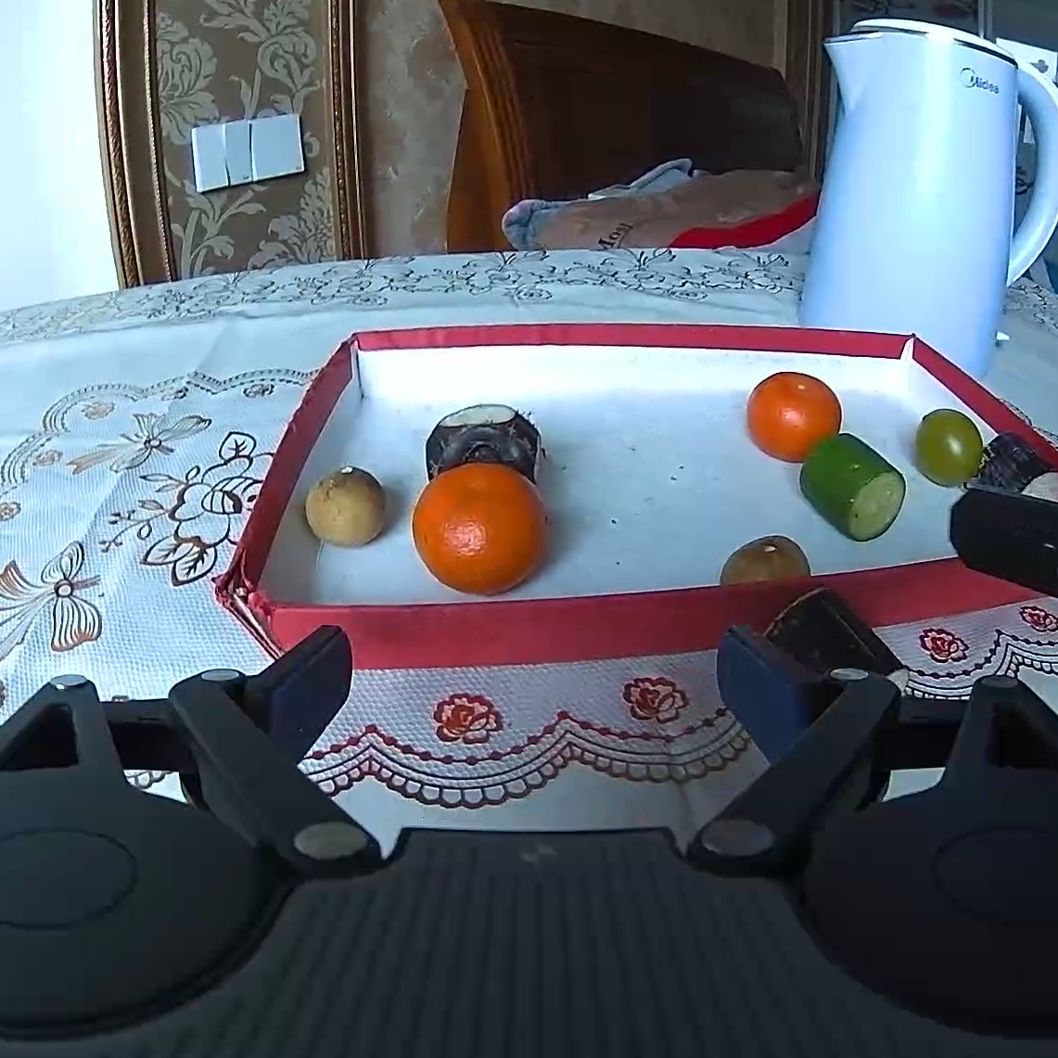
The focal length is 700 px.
Is a gripper opening of 3 inches wide enough to fit around the small tan fruit at [344, 507]? yes
Please state how far the big orange at [478, 519] has to travel left/right, up/down and forward/back, in directions relative to the camera, to get to the small tan fruit at [344, 507]. left by 1.9 inches, up by 0.1 inches, forward by 0.8 inches
